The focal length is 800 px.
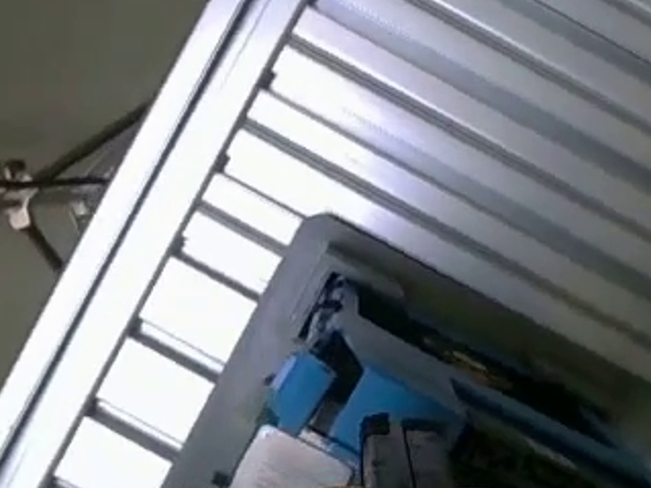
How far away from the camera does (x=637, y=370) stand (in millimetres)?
339

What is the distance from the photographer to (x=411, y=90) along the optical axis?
1.095 ft

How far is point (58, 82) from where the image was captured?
3.676 ft

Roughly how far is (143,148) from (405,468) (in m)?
0.236

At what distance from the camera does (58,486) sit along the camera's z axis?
356mm

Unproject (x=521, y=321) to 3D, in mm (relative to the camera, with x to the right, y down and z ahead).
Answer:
(83, 33, 339)

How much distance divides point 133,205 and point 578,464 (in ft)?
0.698

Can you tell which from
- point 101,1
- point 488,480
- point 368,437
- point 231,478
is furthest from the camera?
point 101,1

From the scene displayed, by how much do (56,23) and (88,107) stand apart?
12.6 centimetres

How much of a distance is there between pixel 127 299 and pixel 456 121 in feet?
0.521

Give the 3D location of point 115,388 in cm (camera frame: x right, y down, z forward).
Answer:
(-9.0, 6.2, 34.8)

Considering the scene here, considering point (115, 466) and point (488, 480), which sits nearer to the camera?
point (488, 480)

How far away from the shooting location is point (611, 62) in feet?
1.086

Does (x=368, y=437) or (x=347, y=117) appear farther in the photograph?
(x=347, y=117)

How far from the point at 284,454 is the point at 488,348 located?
95mm

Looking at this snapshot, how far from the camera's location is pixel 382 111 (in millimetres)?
335

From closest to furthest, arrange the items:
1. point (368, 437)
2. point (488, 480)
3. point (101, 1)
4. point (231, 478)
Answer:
point (368, 437) → point (488, 480) → point (231, 478) → point (101, 1)

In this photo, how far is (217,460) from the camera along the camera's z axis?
34.0 centimetres

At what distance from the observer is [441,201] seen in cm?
33.7

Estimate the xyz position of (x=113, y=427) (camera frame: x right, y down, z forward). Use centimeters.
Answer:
(-9.1, 7.9, 35.1)

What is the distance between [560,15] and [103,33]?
2.973 feet

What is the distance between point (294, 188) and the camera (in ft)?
1.113

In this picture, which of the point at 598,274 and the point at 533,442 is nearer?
the point at 533,442
